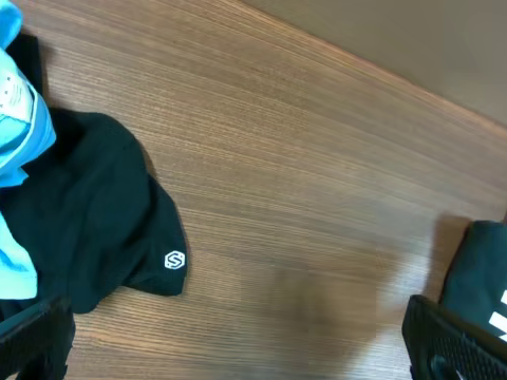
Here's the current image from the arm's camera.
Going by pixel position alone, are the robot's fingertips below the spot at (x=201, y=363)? no
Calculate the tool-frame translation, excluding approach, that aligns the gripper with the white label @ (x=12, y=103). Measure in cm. left by 14.8 cm and up by 2.6 cm
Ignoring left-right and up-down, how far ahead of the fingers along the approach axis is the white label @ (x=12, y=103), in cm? ~15.1 cm
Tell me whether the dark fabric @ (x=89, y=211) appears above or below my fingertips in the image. above
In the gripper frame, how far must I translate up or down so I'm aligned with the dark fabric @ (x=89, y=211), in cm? down by 6.4 cm
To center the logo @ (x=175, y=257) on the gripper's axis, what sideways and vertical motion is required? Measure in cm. left by 5.9 cm and down by 11.9 cm
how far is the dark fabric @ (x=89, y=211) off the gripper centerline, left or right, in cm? left by 12.2 cm
